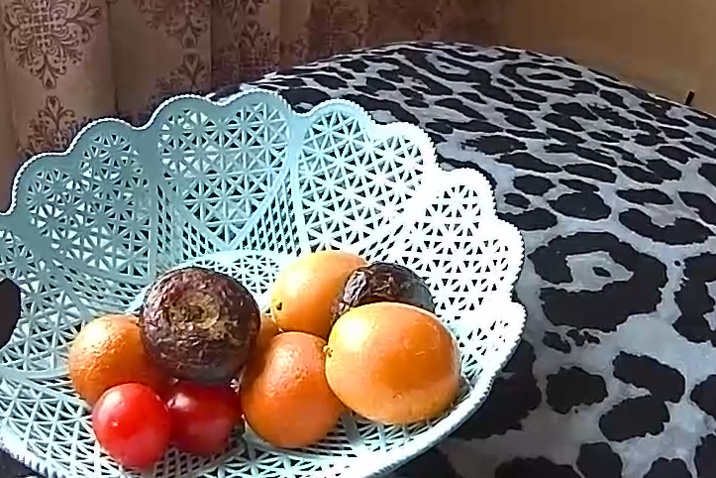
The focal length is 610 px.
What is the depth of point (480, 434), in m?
0.225
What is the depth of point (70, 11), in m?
0.481
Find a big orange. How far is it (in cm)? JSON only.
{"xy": [394, 364], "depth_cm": 17.8}
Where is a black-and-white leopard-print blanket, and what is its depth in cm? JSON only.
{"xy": [694, 285], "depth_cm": 30.3}
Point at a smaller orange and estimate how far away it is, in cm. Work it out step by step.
Pixel: (288, 389)
Edge pixels: (271, 336), (305, 447)
Span in the image = √((305 - 271)² + (447 - 336)²) = 116 px
True span ≈ 3.9 cm
Depth = focal length · true span / span in the image = 610 · 3.9 / 116 = 20.5 cm
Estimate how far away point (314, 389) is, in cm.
19.3
